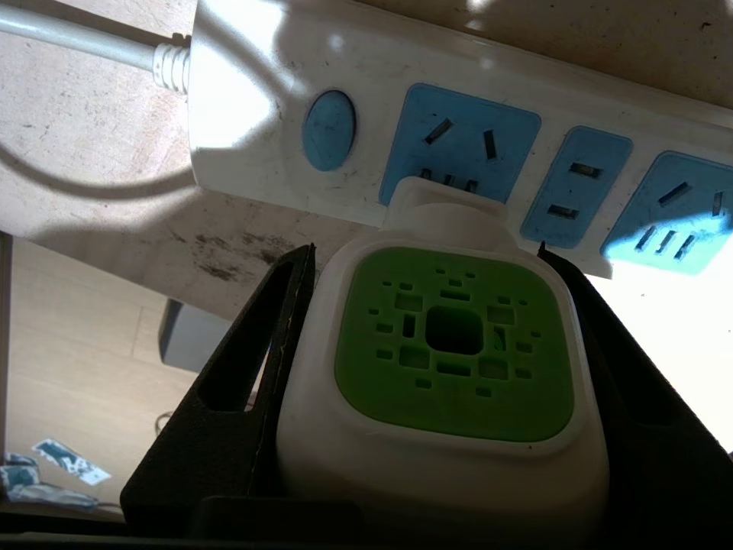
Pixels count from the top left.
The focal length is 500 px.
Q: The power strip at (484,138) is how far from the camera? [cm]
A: 12.8 cm
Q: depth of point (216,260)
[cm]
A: 18.6 cm
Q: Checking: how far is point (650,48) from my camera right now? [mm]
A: 137 mm
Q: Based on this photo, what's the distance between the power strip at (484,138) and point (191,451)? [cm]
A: 10.0 cm
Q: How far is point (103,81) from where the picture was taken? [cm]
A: 15.1 cm
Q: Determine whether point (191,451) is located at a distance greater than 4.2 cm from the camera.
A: yes
